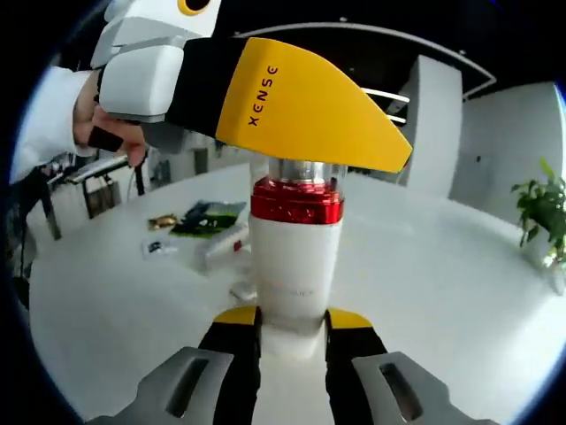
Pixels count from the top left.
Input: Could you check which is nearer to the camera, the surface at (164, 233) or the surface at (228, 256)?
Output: the surface at (228, 256)
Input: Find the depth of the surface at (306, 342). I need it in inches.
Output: around 3.8 inches
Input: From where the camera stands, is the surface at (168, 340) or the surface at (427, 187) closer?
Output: the surface at (168, 340)
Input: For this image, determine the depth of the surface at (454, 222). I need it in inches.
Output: around 17.2 inches
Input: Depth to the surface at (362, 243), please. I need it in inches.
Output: around 11.5 inches
